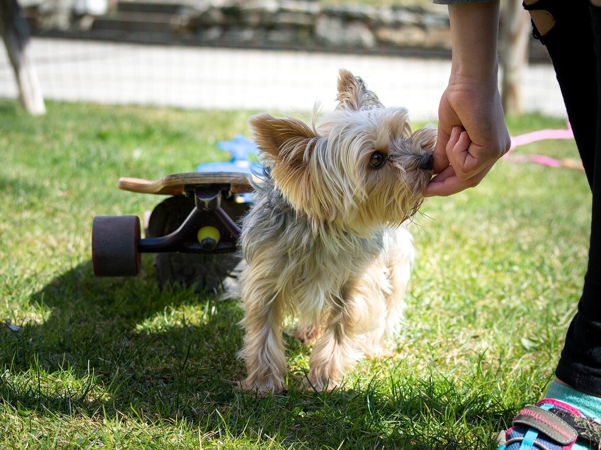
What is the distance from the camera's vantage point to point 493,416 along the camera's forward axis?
7.59ft

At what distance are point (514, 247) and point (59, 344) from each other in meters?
3.03

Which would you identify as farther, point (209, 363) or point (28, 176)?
point (28, 176)

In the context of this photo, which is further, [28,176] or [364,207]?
[28,176]

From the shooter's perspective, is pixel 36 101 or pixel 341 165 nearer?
pixel 341 165

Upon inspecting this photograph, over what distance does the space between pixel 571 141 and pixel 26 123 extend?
22.1 feet

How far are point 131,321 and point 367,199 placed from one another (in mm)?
1284

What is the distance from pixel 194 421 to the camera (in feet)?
7.12

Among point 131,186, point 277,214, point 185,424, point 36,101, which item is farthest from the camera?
point 36,101

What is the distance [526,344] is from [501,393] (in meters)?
0.63

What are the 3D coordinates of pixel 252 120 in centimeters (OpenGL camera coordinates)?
(-17, 37, -223)

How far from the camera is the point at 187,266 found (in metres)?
3.30

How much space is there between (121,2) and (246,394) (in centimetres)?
1838

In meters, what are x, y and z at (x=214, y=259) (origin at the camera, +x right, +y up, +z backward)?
(-0.44, -0.18, -3.30)

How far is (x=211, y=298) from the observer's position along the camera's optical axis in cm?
327

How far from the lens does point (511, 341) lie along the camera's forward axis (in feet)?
9.90

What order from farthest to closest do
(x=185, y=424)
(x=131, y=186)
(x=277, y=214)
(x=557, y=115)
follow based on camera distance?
(x=557, y=115) > (x=131, y=186) > (x=277, y=214) > (x=185, y=424)

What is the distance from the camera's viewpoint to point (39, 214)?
4.19m

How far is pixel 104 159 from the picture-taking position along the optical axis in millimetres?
5520

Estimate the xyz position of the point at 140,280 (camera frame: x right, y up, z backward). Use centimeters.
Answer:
(-86, -30, -343)

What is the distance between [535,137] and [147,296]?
5367 millimetres

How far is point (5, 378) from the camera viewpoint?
7.32ft

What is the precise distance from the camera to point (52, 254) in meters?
3.62
